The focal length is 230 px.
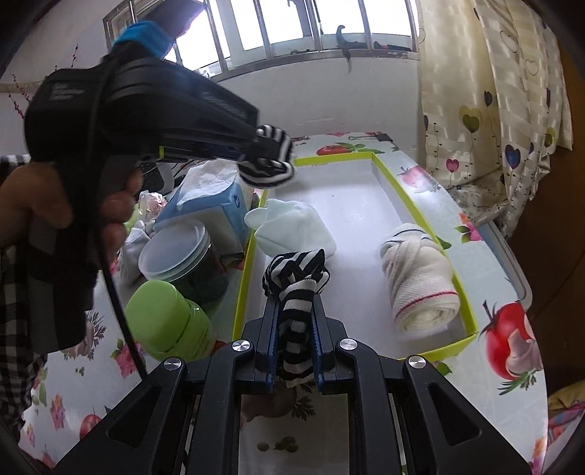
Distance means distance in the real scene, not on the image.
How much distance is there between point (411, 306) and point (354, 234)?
0.382 feet

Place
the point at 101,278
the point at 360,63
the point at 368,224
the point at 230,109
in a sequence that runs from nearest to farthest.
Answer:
1. the point at 230,109
2. the point at 368,224
3. the point at 101,278
4. the point at 360,63

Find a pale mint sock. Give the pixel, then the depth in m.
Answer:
(292, 227), 0.167 m

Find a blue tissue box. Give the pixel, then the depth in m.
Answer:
[208,204], 0.190 m

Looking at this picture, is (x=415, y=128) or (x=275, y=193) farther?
(x=415, y=128)

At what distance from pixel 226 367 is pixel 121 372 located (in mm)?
181

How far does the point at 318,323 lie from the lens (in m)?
0.091

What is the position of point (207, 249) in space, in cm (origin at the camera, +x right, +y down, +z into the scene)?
(-6.6, 0.3, 16.9)

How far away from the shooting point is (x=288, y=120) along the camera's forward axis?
57.6cm

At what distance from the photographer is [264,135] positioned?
16.7 centimetres

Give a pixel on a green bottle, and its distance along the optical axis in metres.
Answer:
[168, 322], 0.115 metres

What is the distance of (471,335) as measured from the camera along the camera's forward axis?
0.293 ft

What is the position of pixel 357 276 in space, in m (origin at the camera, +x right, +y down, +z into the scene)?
(0.054, 0.026, 0.180)

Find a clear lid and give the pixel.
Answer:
(179, 255)

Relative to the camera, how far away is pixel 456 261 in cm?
16.7

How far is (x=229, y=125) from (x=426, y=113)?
23.34 inches

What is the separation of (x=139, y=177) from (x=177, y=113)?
45 millimetres

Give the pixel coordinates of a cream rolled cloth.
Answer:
[420, 285]

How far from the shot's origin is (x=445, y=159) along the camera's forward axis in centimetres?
48.1

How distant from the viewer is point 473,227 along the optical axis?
7.02 inches

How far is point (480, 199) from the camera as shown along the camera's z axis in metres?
0.440

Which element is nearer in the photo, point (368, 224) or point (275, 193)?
point (368, 224)
